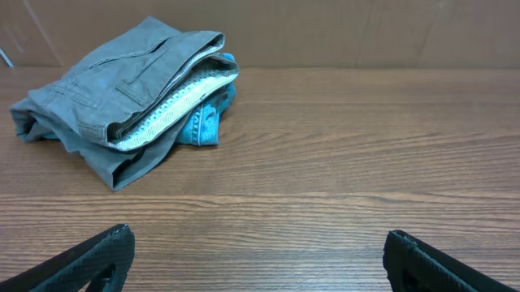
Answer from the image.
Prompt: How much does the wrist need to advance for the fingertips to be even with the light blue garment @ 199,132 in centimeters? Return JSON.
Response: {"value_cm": 25.9}

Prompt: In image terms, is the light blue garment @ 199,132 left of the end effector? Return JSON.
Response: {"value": true}

